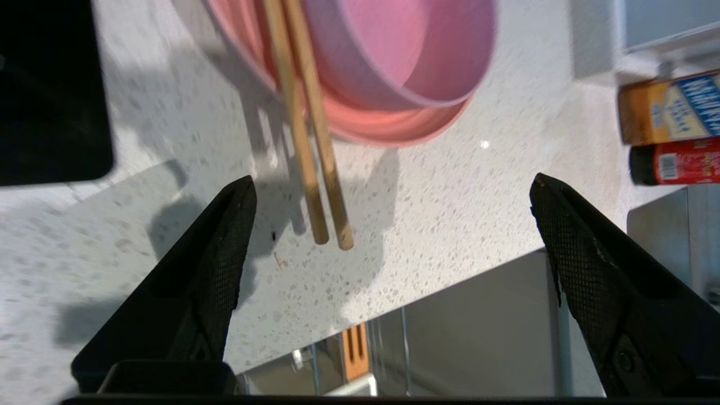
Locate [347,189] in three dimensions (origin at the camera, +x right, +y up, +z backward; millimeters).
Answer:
(-8, 11, -216)

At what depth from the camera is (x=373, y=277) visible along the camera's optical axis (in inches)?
8.85

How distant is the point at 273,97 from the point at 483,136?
180 mm

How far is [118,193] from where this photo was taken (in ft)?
0.489

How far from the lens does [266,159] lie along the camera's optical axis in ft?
0.612

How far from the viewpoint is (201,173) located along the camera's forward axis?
0.168m

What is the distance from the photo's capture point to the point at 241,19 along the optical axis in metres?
0.158

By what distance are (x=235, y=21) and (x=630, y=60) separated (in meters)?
0.425

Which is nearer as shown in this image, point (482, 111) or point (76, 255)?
point (76, 255)

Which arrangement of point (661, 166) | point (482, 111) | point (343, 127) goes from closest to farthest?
point (343, 127) → point (482, 111) → point (661, 166)

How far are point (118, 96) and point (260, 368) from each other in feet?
0.459

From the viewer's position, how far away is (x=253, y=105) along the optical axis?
18.3 centimetres

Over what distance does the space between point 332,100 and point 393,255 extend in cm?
10.4

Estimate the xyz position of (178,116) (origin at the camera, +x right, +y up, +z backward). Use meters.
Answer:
(-0.081, 0.041, -0.163)

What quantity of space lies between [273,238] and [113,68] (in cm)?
10.0

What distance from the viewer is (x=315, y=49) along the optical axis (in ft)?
0.549

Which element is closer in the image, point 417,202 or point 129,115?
point 129,115

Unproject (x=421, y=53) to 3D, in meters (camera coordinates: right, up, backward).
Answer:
(0.039, 0.101, -0.238)

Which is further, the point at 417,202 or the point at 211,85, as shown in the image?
the point at 417,202

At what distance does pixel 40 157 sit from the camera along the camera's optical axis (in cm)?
13.1

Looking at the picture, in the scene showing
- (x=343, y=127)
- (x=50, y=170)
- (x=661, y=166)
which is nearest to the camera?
(x=50, y=170)

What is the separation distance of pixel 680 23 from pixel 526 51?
162 millimetres

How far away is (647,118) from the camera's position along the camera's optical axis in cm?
46.5
